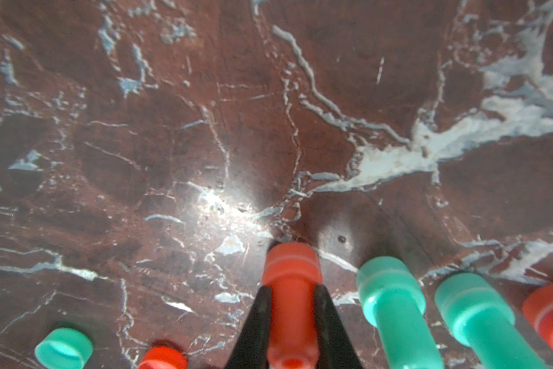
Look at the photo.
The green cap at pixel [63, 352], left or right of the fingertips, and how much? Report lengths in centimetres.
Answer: For the green cap at pixel [63, 352]: 13.2 cm left.
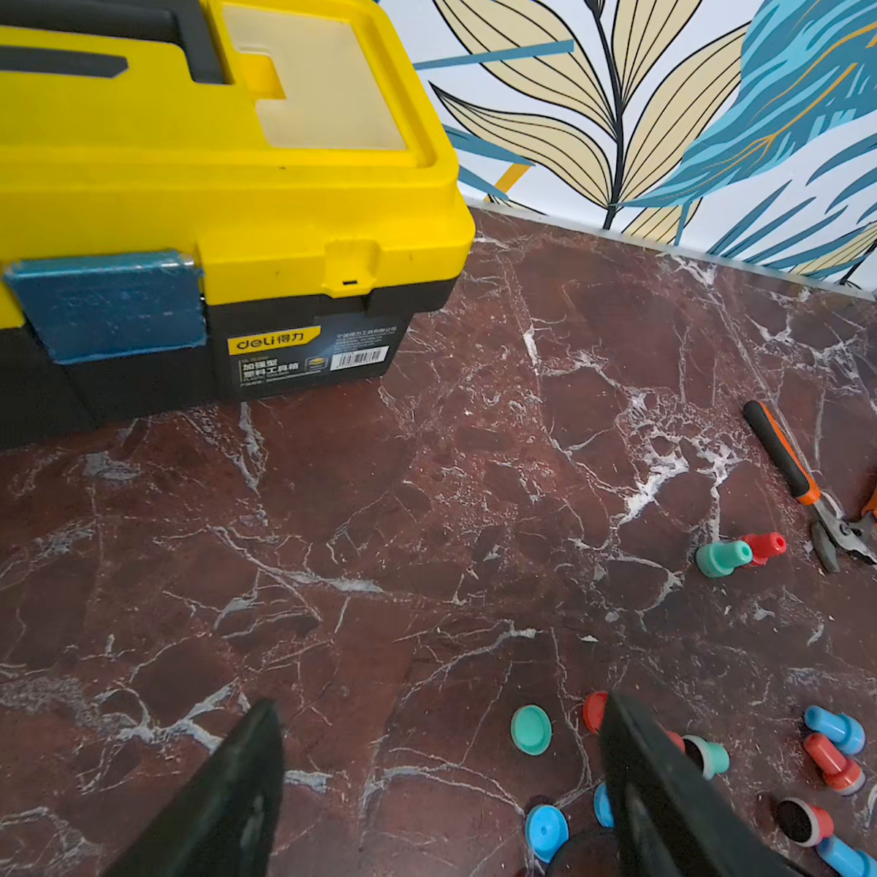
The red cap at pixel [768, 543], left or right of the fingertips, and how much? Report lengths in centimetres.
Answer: For the red cap at pixel [768, 543]: 28.0 cm right.
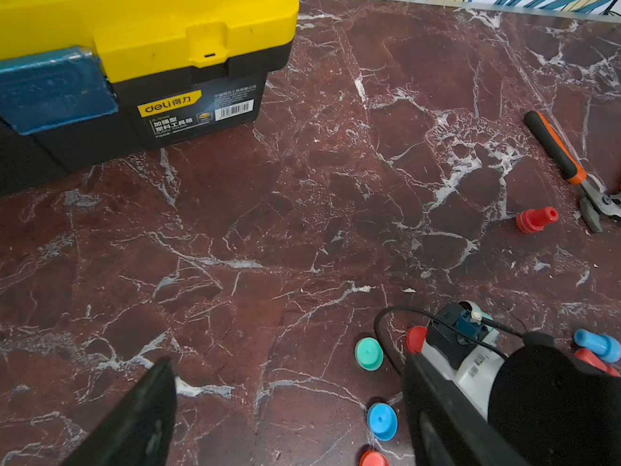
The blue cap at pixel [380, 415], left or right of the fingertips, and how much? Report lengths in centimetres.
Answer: For the blue cap at pixel [380, 415]: 8.3 cm right.
